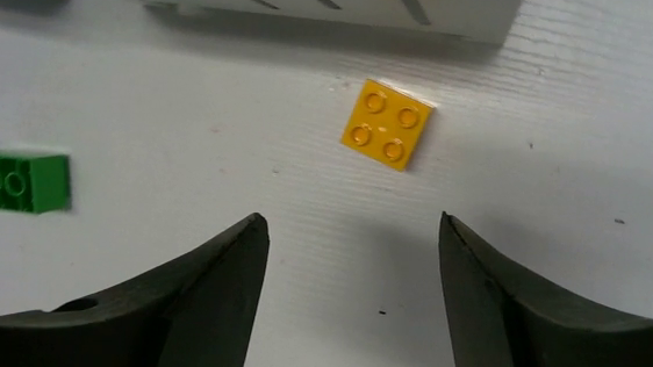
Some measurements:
<question>To look directly at the green brick at (35,180), should a person facing the camera head-on turn right or left?</question>
<answer>right</answer>
<question>Which direction word would guide someone correctly about where the yellow lego at (386,124) is relative to the green brick at (35,180), right or left?</question>
<answer>right</answer>
